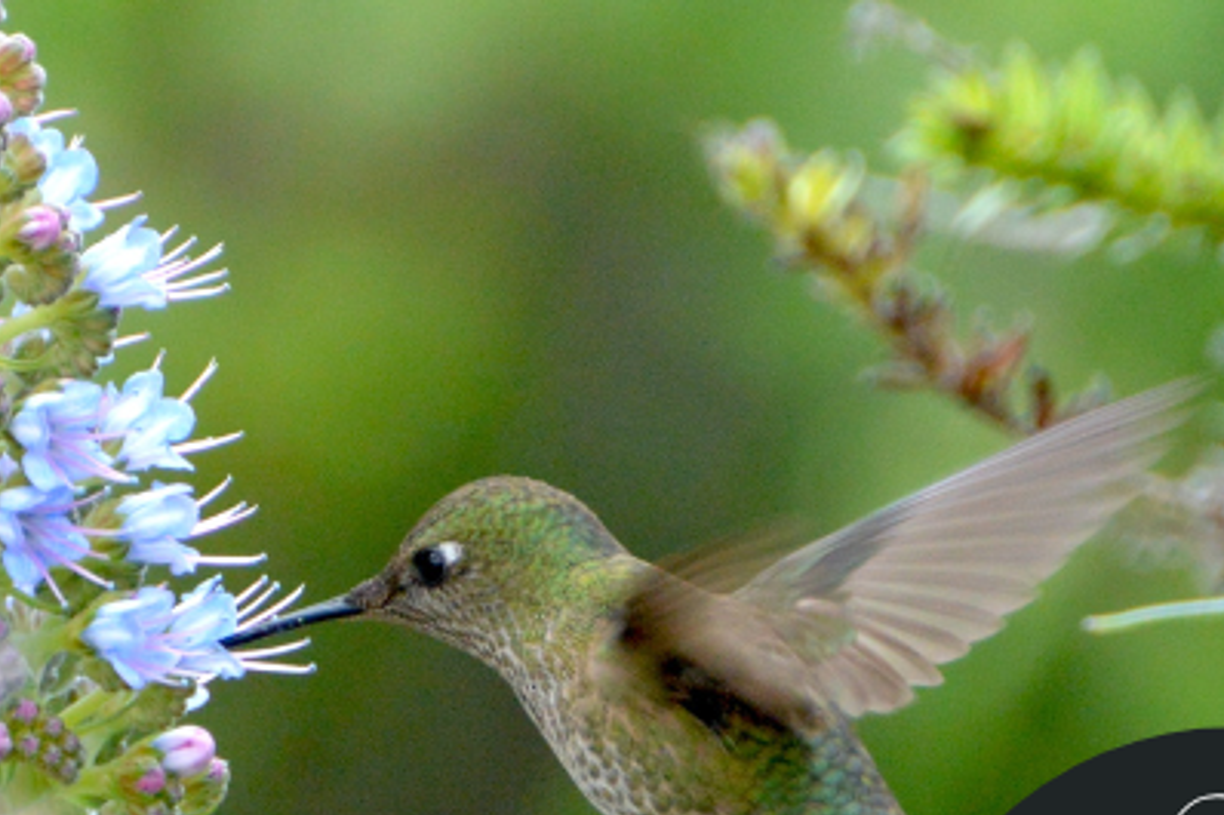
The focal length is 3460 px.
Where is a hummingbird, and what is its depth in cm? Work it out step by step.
Location: (751, 653)
Opposite edges: (226, 644), (1120, 505)
Span in pixels = sqrt((1120 - 226)^2 + (644 - 505)^2) = 905 px
Real span ≈ 8.2 cm
Depth = focal length * real span / span in pixels = 3460 * 8.2 / 905 = 31.4 cm
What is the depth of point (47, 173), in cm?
24.6
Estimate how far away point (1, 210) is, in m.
0.241
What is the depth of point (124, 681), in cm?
24.2
